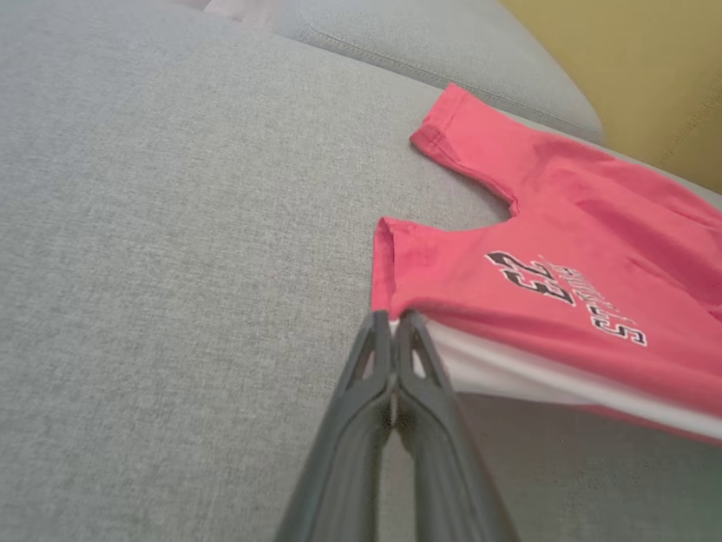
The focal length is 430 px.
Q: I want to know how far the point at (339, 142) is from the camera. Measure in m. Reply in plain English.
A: Relative to the camera, the point at (339, 142) sits at a depth of 0.281 m.
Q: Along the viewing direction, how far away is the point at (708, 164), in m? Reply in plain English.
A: From the lens, the point at (708, 164) is about 0.641 m away.
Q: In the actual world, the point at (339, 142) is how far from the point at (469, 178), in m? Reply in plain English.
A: Between the point at (339, 142) and the point at (469, 178), the distance is 0.093 m.
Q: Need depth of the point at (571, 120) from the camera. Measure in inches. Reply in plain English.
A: From the viewpoint of this photo, the point at (571, 120) is 25.9 in away.
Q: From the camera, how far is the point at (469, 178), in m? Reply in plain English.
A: The point at (469, 178) sits 0.296 m from the camera.
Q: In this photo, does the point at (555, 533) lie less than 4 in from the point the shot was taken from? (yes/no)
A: no
